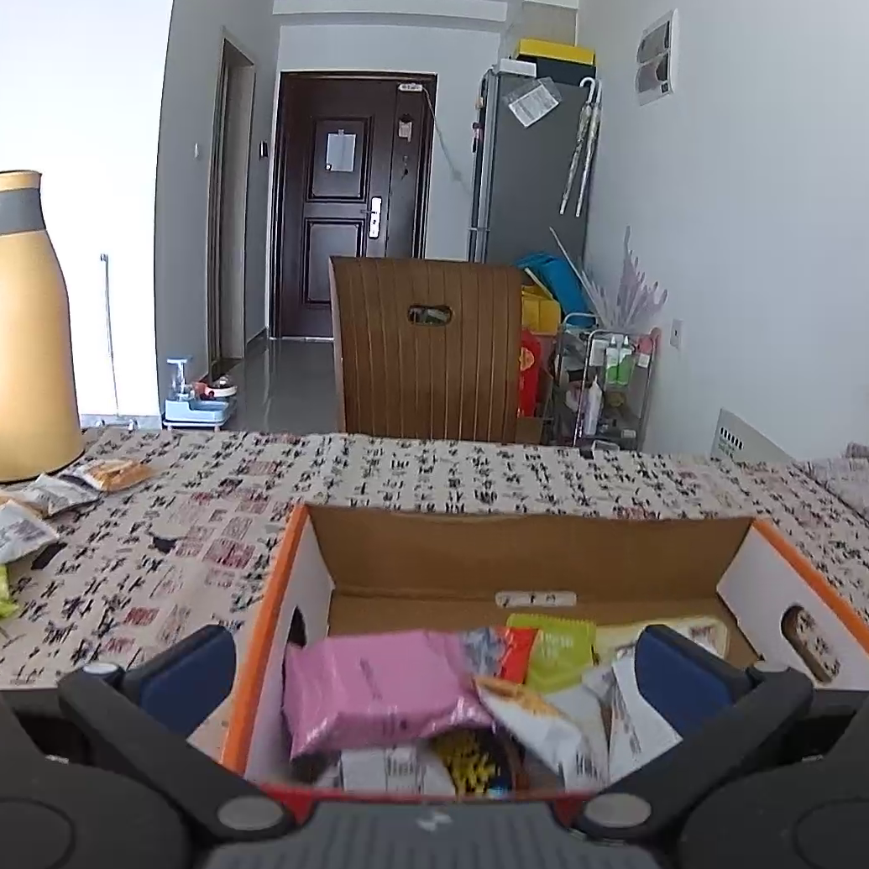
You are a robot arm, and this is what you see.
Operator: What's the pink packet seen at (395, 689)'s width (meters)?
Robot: That'd be about 0.082 m.
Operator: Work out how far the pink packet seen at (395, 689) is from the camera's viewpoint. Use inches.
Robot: Its depth is about 10.0 in.
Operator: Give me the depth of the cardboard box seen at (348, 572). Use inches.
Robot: The cardboard box seen at (348, 572) sits about 16.3 in away.
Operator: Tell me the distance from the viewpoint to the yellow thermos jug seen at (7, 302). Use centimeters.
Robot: The depth is 47.6 cm.
